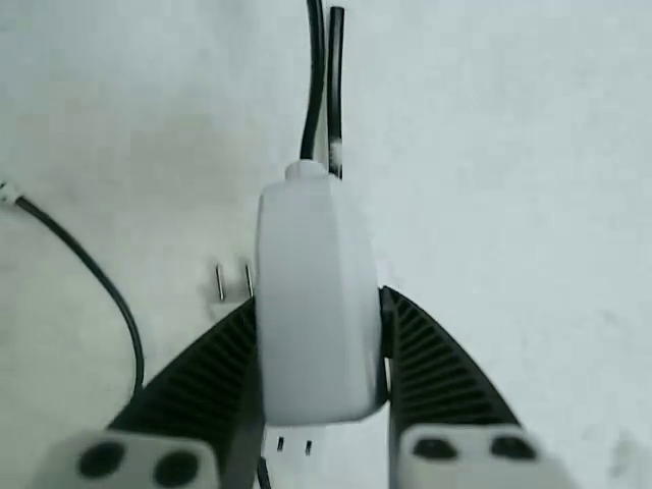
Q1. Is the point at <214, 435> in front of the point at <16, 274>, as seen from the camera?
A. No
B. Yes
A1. B

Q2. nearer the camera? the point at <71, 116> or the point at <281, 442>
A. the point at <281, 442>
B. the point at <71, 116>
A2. B

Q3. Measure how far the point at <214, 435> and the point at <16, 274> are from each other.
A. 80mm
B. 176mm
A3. B

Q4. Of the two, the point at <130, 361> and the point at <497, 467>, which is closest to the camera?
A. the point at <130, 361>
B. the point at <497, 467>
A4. B

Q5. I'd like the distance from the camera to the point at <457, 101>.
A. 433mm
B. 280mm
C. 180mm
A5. C

